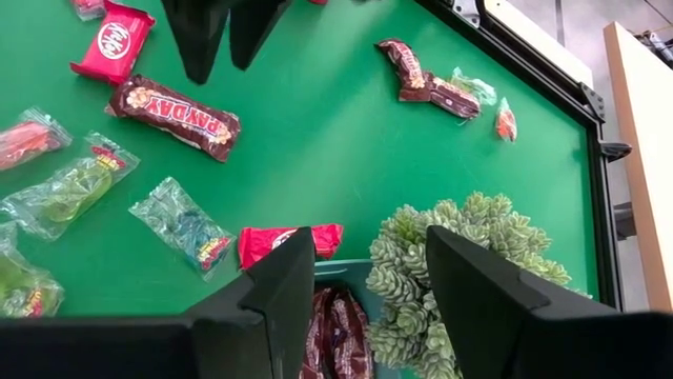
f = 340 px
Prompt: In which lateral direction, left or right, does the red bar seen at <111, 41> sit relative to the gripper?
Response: left

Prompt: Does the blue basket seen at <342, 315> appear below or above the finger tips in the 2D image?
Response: Below

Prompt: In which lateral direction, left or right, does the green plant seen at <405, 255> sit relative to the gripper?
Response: right

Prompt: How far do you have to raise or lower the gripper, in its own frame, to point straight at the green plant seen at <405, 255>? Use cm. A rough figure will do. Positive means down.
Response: 6

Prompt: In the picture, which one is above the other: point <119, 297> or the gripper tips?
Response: The gripper tips

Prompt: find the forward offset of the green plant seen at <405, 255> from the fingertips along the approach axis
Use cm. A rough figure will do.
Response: 9

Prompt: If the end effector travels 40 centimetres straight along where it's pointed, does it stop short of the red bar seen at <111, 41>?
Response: No

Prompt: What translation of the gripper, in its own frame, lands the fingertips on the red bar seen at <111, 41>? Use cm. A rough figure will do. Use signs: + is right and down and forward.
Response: (-19, -7, 20)

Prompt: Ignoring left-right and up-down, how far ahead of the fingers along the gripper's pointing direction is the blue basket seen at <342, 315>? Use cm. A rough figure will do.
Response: 11

